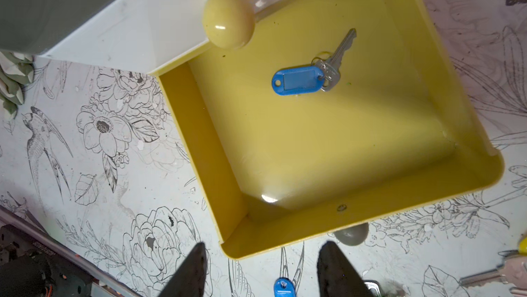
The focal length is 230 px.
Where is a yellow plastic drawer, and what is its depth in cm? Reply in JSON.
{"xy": [306, 165], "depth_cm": 22.5}
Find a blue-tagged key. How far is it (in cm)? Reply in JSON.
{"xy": [303, 79], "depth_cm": 21.6}
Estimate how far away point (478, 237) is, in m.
0.19
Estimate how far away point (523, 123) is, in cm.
17.3
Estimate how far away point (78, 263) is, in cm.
34.3
